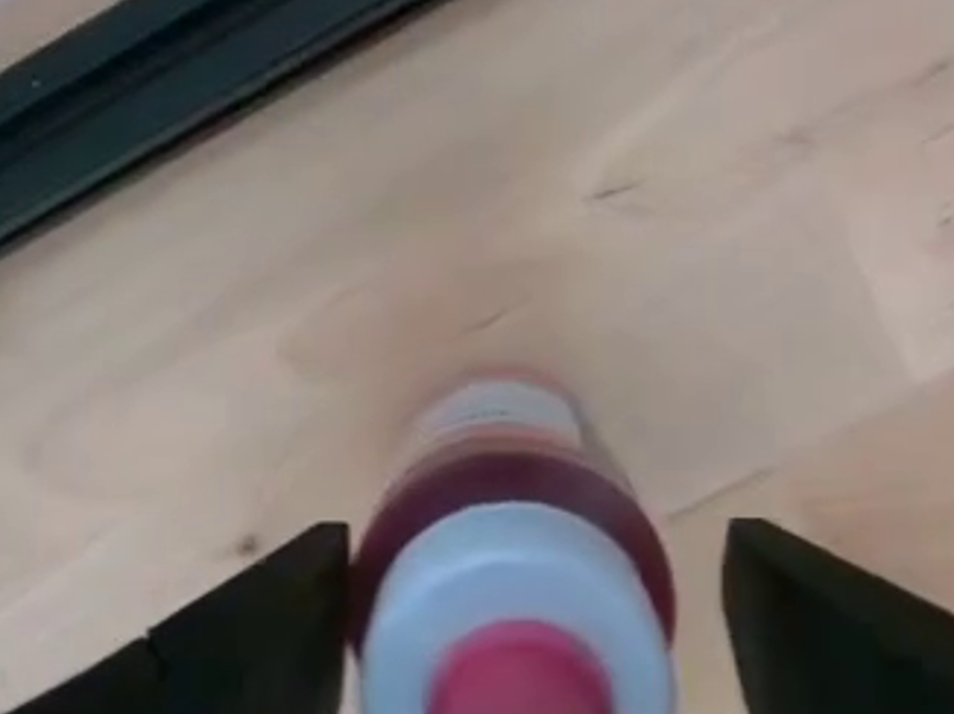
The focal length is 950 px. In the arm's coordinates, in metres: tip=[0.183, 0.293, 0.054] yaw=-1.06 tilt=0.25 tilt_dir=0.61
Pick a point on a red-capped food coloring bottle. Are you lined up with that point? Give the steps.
Red-capped food coloring bottle: pixel (507, 630)
Where the gripper would land: (549, 564)
Error right in the picture: about -0.006 m
Error up in the picture: about 0.004 m
Picture right, in the arm's axes = (cos(yaw), sin(yaw)) = (cos(-1.06), sin(-1.06)) = (0.489, -0.872)
Picture up, in the arm's axes = (-sin(yaw), cos(yaw)) = (0.872, 0.489)
Move = error right * picture right + error up * picture up = -0.006 * (0.489, -0.872) + 0.004 * (0.872, 0.489) = (0.001, 0.007) m
New position = tip + move = (0.183, 0.293) + (0.001, 0.007) = (0.184, 0.300) m
Distance to move = sqrt(0.001^2 + 0.007^2) = 0.007 m
Lined up (within 0.02 m)? 0.007 < 0.02, so yes
